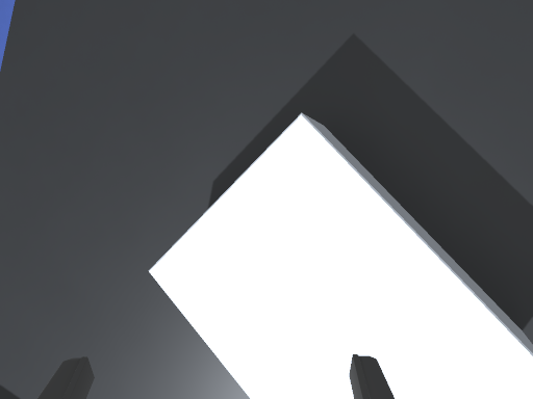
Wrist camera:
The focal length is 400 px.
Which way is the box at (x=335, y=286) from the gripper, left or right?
Right.
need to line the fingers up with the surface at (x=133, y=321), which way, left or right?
Looks like left.
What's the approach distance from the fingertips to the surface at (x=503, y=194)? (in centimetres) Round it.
About 14 cm, forward only.
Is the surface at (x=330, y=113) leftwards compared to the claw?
no
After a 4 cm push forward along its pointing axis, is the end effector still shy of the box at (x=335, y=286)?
yes
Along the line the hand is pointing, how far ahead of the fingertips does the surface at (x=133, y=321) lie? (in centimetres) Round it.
Looks like 17 cm.
